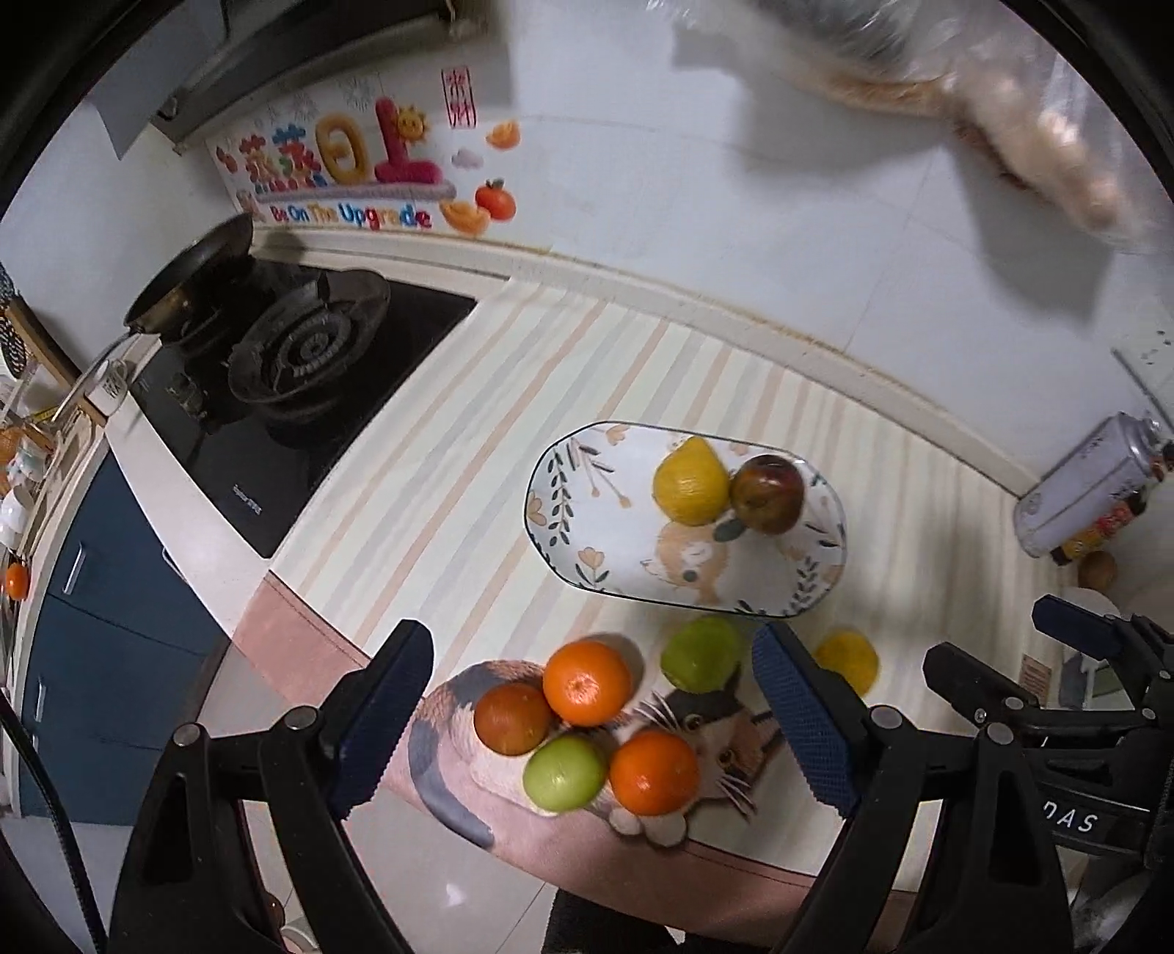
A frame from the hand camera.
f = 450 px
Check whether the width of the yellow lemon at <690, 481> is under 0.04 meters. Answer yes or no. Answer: no
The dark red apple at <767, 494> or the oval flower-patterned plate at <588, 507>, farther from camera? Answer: That would be the oval flower-patterned plate.
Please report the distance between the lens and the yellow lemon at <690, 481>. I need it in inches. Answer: I'd estimate 13 inches.
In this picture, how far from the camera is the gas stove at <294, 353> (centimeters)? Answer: I'd say 48 centimeters.
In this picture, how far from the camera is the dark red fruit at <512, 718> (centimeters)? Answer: 27 centimeters from the camera.
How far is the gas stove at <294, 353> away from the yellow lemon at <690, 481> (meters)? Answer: Estimated: 0.52 meters.
